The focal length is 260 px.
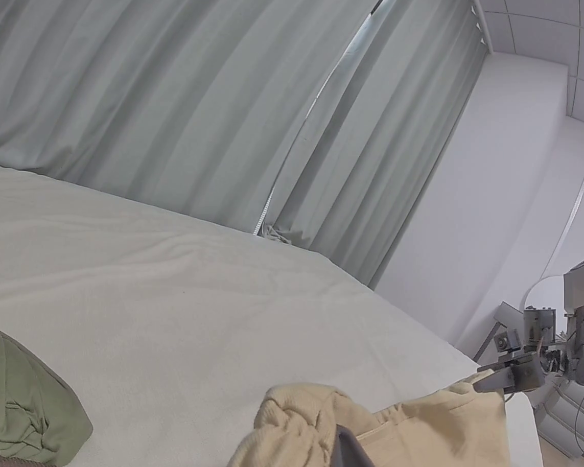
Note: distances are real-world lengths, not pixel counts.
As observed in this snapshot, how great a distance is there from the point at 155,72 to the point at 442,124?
2063mm

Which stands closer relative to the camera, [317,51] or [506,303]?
[317,51]

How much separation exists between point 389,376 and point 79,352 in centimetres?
53.8

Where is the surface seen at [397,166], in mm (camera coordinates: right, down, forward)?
(741, -503, 1830)

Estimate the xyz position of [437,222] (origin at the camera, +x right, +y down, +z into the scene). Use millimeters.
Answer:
(1217, -136, 2064)

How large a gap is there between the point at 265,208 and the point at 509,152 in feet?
6.794

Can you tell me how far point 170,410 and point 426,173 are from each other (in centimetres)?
237.2

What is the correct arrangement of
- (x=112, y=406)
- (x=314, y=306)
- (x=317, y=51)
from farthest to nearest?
(x=317, y=51) → (x=314, y=306) → (x=112, y=406)

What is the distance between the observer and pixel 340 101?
1398mm

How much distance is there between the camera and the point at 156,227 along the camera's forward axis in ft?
2.529

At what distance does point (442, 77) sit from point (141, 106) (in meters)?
2.011

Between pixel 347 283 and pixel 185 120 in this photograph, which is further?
pixel 347 283

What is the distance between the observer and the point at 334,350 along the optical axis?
1.637 feet

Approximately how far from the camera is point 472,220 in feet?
6.281

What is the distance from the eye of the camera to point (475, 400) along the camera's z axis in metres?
0.213

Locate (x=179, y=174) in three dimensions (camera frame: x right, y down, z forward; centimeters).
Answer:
(-47.1, -25.9, 109.3)

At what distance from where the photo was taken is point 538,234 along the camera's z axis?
1.808 meters

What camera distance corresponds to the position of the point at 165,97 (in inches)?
37.07

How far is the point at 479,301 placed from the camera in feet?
5.919

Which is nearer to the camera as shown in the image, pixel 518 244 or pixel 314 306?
pixel 314 306

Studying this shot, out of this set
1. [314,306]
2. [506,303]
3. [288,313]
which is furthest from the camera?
[506,303]

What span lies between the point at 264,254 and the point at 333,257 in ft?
3.027

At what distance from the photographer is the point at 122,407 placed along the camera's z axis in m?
0.194
